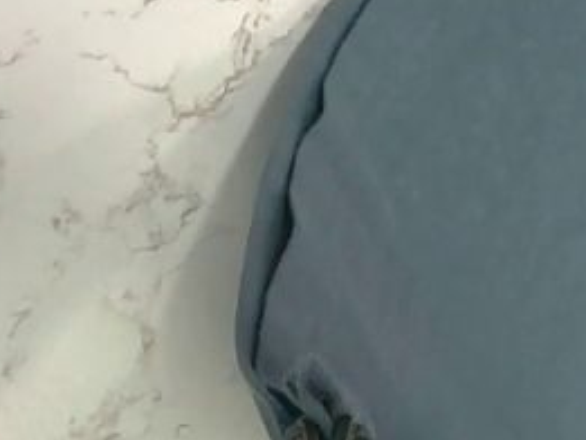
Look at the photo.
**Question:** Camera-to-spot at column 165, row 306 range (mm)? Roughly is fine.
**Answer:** Approximately 210 mm.

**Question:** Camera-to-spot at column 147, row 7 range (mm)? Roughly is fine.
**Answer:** Approximately 207 mm.

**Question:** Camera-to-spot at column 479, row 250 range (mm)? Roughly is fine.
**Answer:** Approximately 263 mm.

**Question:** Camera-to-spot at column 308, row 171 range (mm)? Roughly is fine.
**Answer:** Approximately 230 mm.

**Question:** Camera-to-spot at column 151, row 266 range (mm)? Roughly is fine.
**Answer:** Approximately 208 mm.

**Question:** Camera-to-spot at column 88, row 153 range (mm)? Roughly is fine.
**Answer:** Approximately 200 mm.

